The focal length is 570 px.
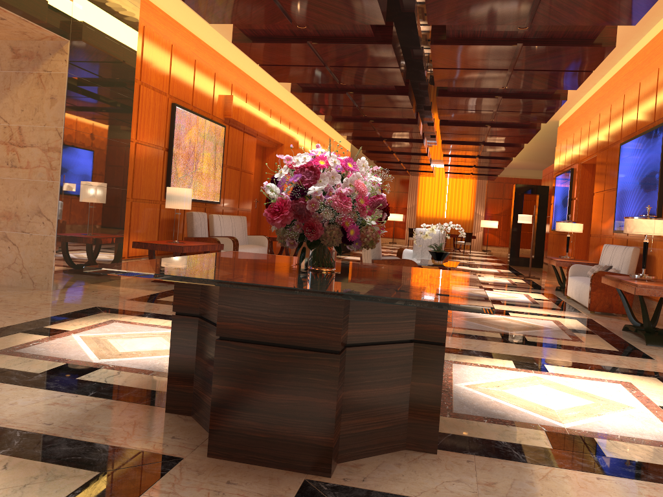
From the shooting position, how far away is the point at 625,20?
233 inches

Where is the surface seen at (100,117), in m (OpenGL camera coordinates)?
(-2.78, 1.30, -6.90)

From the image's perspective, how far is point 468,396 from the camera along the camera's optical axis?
3.47m

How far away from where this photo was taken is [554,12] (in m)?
5.85

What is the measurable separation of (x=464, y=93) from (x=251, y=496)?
8.90 metres

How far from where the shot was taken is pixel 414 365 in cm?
257

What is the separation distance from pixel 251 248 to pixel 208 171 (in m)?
1.58

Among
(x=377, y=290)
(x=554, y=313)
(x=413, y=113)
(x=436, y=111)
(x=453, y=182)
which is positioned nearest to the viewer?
(x=377, y=290)

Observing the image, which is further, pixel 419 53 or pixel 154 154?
pixel 419 53

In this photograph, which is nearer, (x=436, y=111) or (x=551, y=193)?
(x=436, y=111)

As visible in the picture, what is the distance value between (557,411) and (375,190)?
1714mm

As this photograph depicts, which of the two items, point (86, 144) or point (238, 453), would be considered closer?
point (238, 453)

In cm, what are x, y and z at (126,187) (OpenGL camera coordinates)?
(-270, 50, -756)

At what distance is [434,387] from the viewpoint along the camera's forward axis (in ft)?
8.37

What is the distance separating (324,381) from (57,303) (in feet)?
13.7

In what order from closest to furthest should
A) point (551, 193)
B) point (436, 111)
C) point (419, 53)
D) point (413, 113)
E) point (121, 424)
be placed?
point (121, 424) → point (419, 53) → point (413, 113) → point (436, 111) → point (551, 193)

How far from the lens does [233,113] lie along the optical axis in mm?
10693

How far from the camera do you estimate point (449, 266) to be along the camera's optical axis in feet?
25.0

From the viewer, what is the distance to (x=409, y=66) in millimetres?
11435

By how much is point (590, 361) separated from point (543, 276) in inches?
391

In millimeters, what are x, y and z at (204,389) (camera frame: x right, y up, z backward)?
(-587, -760, -2662)

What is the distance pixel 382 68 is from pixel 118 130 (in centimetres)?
382

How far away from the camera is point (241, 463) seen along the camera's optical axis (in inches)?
90.9
